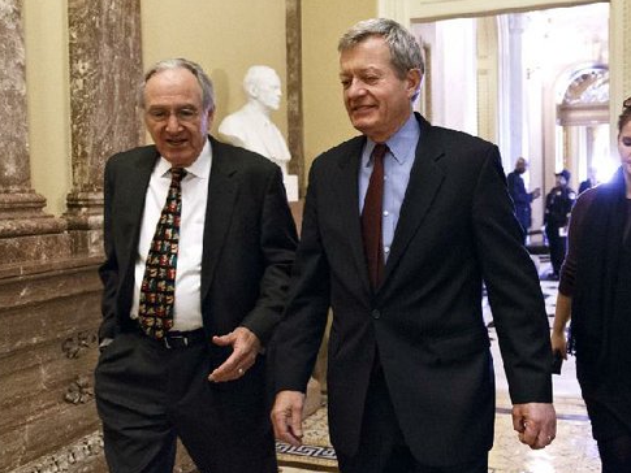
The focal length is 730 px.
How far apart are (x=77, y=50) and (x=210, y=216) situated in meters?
1.76

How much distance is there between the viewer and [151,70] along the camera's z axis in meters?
2.25

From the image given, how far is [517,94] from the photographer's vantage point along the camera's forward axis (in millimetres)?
14209

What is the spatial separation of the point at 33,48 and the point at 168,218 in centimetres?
162

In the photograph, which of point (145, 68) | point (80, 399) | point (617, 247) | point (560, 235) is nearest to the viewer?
point (617, 247)

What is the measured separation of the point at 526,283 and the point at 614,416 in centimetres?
78

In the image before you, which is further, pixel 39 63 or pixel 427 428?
pixel 39 63

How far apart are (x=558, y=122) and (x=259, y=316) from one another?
19.3 m

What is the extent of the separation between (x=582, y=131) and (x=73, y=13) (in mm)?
22667

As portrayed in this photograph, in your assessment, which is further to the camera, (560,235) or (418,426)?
(560,235)

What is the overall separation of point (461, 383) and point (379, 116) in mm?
673

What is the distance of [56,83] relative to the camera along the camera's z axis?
3.54 metres

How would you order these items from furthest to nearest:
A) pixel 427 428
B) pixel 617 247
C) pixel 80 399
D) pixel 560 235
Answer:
pixel 560 235 > pixel 80 399 > pixel 617 247 > pixel 427 428

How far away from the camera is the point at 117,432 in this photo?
2.23 m

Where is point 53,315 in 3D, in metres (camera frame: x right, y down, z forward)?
(-1.11, 0.33, 3.26)

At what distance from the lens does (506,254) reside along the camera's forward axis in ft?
5.66

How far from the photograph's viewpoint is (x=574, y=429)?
4.25 metres

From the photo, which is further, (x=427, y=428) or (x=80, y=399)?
(x=80, y=399)

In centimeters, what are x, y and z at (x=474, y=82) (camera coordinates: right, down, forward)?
(263, -256, 1178)

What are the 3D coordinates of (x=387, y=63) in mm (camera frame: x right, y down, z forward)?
(172, -418, 1725)

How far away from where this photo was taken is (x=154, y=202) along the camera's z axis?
2.33 metres

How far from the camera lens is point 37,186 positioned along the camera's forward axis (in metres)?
3.45

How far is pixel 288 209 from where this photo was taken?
237cm
